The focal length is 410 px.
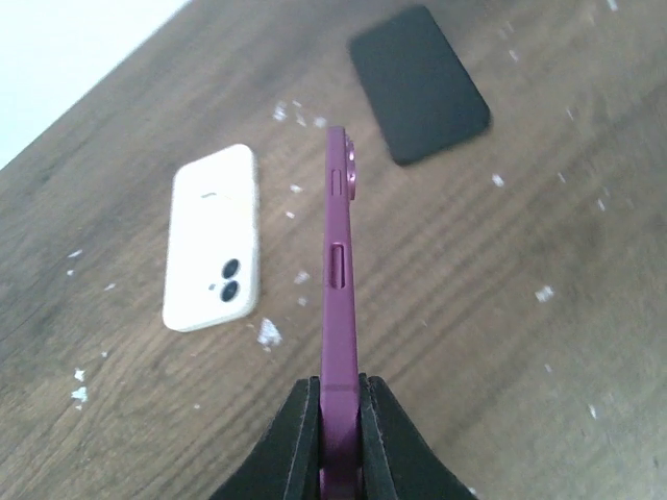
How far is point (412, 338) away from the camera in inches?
9.22

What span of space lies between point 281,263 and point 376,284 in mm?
73

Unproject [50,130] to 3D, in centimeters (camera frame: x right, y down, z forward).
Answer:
(-36.0, -15.4, 50.6)

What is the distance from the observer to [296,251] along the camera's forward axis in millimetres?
289

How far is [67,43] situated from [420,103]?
1.438 ft

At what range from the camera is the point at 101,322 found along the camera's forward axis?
332 millimetres

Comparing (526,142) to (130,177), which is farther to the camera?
(130,177)

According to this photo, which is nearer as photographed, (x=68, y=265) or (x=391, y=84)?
(x=391, y=84)

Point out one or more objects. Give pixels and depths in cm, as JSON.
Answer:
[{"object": "black slab", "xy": [417, 83], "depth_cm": 30.3}, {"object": "white phone", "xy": [214, 245], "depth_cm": 30.3}, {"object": "maroon case", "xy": [337, 272], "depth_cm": 10.6}]

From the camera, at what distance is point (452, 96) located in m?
0.29

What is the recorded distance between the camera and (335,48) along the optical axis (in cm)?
36.7

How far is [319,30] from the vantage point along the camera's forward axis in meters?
0.39

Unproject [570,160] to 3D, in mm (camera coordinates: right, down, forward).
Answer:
(140, -56, 243)

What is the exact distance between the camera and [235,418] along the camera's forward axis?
25.4 centimetres

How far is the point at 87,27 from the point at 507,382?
0.57m

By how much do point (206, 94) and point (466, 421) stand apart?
37.7cm

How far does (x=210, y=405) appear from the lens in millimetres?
264

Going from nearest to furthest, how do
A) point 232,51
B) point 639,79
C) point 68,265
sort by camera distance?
point 639,79 < point 68,265 < point 232,51
